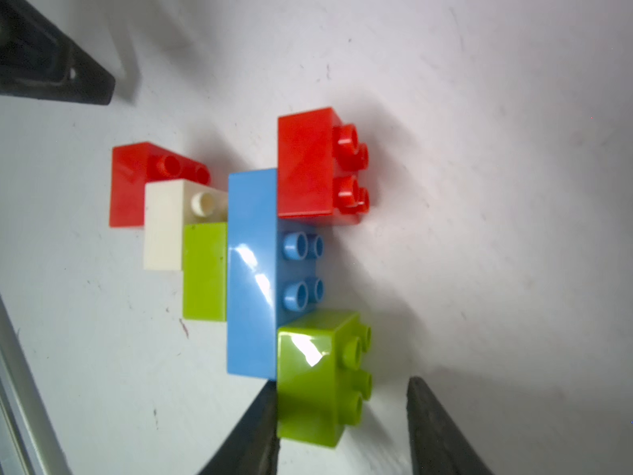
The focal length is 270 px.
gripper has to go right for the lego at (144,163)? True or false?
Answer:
false
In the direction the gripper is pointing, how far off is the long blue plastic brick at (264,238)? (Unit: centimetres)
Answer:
1.6 cm
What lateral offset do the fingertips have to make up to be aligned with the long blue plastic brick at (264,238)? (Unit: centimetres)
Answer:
left: 2.5 cm
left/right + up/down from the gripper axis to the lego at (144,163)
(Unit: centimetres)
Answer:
left: 7.8 cm, up: 6.5 cm
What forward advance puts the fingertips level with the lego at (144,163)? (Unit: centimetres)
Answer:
4.6 cm
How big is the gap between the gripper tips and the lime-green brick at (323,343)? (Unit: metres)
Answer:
0.027 m
